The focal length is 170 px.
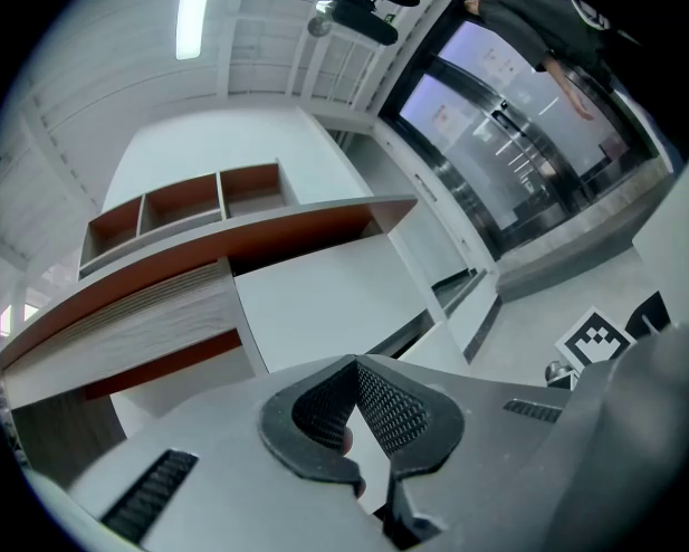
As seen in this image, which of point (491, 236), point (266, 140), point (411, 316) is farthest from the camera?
point (491, 236)

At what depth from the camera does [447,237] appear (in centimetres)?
162.5

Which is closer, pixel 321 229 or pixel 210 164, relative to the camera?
pixel 321 229

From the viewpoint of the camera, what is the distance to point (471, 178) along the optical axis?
4.276 ft

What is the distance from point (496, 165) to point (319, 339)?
6.661ft

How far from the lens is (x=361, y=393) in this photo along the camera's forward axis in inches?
3.79

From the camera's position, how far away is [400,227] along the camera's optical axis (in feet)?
6.715

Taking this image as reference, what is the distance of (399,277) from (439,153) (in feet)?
6.845

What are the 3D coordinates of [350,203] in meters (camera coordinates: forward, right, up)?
(0.185, 0.006, 0.083)

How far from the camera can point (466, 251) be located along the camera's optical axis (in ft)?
4.381

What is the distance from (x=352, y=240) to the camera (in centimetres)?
29.0

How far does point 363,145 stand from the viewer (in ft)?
6.700

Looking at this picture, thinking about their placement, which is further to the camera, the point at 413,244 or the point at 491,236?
the point at 413,244

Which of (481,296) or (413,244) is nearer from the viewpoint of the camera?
(481,296)

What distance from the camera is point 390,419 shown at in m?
0.072

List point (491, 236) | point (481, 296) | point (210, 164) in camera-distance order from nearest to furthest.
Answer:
point (210, 164)
point (481, 296)
point (491, 236)

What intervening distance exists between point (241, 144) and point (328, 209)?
1070 mm

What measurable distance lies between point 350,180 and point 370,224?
82.9 centimetres

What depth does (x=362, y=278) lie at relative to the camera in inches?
7.27

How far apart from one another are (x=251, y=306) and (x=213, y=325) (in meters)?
0.043

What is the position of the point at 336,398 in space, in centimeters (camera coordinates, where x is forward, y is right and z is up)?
(8.6, -0.5, -7.1)

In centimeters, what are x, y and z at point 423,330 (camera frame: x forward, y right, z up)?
(22.3, 11.3, -7.9)

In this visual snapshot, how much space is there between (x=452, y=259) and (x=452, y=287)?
32.7cm
